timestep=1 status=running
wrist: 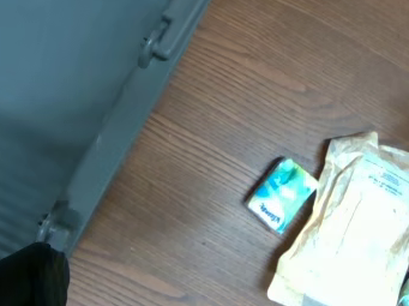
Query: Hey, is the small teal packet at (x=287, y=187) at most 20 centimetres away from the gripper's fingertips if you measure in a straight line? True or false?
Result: false
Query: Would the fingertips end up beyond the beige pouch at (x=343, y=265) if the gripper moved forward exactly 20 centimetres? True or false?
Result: false
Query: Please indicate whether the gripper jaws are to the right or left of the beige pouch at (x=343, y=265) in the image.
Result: left
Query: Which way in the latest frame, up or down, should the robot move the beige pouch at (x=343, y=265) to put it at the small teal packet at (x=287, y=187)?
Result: up
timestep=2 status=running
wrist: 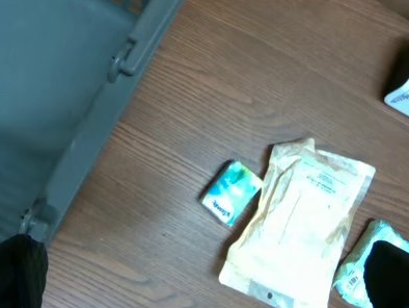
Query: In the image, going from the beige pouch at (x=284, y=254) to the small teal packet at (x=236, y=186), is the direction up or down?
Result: up
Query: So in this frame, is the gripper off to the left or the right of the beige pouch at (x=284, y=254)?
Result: left
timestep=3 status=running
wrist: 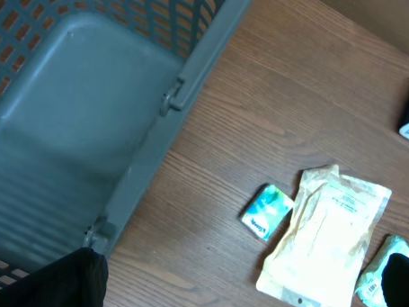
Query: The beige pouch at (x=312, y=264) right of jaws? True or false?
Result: true
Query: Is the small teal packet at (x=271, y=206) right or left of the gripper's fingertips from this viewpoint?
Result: right
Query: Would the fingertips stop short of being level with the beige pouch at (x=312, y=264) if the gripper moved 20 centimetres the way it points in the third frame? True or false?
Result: true
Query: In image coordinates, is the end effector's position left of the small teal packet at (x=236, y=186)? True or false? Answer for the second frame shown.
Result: true
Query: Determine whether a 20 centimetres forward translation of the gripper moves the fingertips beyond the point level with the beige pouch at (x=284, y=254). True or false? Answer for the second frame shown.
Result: false
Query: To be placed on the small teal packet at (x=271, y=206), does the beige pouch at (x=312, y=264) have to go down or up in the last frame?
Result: up
